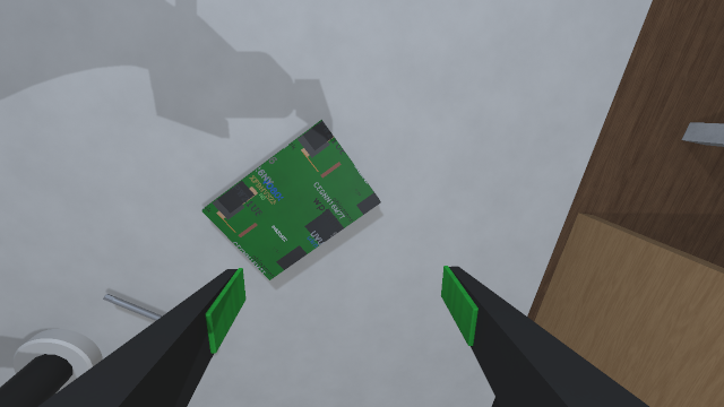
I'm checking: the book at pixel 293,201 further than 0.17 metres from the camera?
yes
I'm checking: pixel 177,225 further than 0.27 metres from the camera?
yes
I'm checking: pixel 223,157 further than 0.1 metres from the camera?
yes
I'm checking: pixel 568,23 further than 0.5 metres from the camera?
no
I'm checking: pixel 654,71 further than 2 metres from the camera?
no
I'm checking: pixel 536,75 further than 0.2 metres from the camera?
yes
